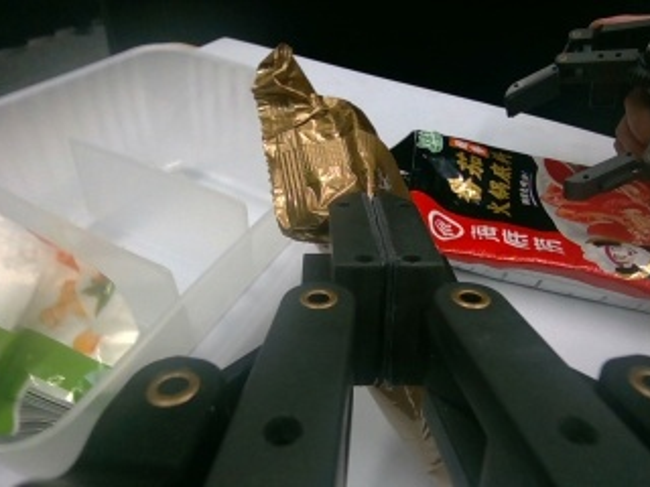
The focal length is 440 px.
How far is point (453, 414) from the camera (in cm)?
7.5
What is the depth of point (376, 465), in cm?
20.3
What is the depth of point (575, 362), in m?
0.253
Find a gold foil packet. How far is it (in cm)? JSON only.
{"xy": [330, 159], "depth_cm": 13.3}
